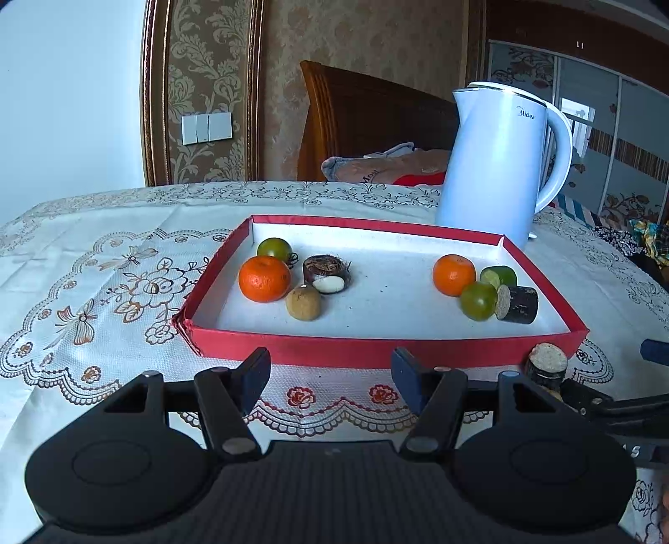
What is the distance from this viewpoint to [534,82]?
237.7cm

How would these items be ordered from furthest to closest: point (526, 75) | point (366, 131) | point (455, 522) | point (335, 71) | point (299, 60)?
point (526, 75), point (366, 131), point (335, 71), point (299, 60), point (455, 522)

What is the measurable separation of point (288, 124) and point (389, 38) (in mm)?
895

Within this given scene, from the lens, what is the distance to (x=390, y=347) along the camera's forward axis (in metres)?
0.197

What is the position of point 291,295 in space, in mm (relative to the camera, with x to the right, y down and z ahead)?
(-30, 13, 241)

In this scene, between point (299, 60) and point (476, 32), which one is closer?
point (299, 60)

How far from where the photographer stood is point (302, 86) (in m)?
1.102

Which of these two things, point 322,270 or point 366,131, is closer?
point 322,270

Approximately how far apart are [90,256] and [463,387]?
0.427 metres

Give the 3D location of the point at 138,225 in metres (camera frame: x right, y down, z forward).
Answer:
(-0.288, -0.080, 0.401)

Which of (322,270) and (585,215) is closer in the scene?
(322,270)

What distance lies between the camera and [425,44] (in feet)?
5.220

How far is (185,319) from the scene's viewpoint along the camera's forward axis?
18.8 centimetres

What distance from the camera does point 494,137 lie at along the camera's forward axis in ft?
1.110

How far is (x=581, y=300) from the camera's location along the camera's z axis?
0.303m

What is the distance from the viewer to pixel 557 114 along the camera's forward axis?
323 mm

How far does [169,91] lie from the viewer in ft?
2.285

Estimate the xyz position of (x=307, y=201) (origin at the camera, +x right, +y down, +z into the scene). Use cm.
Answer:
(-3.9, -12.6, 50.5)

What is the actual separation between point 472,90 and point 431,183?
2.888ft

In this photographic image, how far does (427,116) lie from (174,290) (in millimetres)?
1955

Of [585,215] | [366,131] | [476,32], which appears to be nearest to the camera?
[366,131]

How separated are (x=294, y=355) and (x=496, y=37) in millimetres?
4012

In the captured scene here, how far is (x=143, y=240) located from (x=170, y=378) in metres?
0.250
